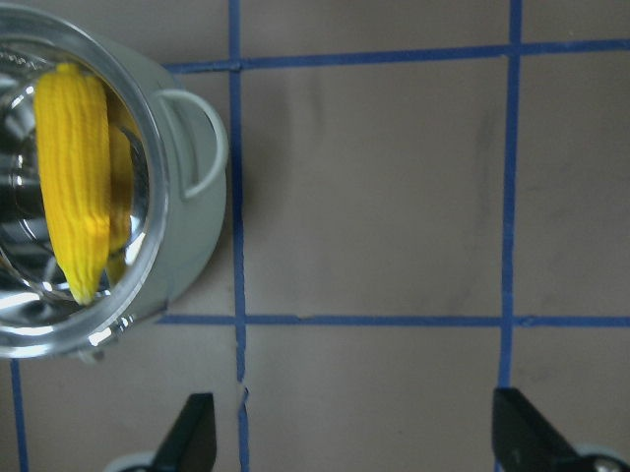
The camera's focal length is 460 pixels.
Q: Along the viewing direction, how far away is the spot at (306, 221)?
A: 41.8 cm
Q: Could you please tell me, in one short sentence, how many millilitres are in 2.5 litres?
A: There are 2,500 millilitres in 2.5 litres.
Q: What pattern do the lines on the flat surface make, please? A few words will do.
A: A grid of large rectangles
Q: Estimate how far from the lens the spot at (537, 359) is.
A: 41.0 cm
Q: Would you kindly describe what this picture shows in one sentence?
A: A metal pot-like container with a side handle holds a long, yellow, banana-like object, on a greyish surface marked with lines, with dark gripper fingers at the bottom edge.
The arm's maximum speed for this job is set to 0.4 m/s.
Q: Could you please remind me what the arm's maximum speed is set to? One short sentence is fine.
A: The arm's maximum speed is set to 0.4 m/s.
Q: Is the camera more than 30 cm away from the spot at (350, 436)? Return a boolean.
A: true
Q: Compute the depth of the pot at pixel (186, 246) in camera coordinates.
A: 33.3 cm
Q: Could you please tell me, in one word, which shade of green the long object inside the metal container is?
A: Yellow
